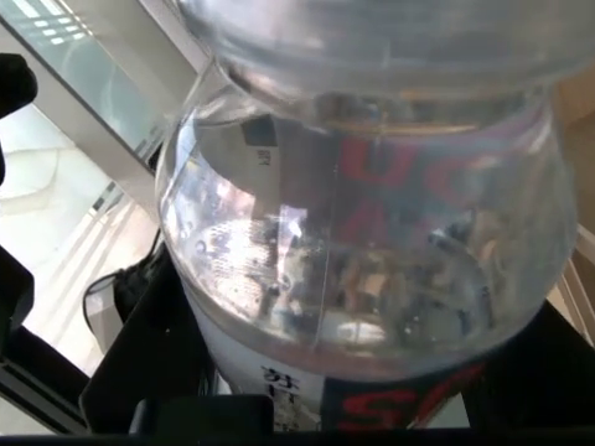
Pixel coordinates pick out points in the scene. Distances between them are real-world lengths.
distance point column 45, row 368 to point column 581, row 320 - 116.3 centimeters
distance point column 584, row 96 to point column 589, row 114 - 4.1 centimeters
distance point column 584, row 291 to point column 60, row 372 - 106.4 centimeters
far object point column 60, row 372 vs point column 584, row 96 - point column 584, row 96
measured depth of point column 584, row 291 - 94.6 centimeters
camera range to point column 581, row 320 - 102.0 centimeters
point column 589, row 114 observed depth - 78.7 centimeters
